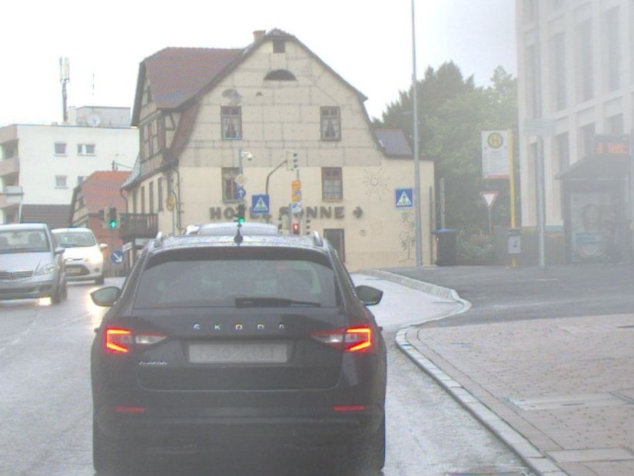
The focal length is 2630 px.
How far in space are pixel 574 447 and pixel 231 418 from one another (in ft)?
12.5

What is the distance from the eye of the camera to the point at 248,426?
14699 millimetres

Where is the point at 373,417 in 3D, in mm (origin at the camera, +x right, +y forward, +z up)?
(319, 14839, -1009)

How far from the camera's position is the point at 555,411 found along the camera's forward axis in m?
20.9

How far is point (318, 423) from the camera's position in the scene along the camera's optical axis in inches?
582

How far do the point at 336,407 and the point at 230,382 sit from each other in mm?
614

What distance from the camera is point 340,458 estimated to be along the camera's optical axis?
50.5ft

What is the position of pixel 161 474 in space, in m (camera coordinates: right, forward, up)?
(-0.87, 14.78, -1.32)

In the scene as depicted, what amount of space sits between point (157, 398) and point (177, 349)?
31 centimetres

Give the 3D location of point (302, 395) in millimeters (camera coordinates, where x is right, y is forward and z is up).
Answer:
(-81, 14835, -884)

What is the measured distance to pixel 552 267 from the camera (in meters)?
63.4

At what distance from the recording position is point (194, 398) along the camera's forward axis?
14.8 m

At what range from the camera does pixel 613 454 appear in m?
17.0

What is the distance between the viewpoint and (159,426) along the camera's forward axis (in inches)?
583

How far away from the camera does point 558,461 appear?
16709 mm
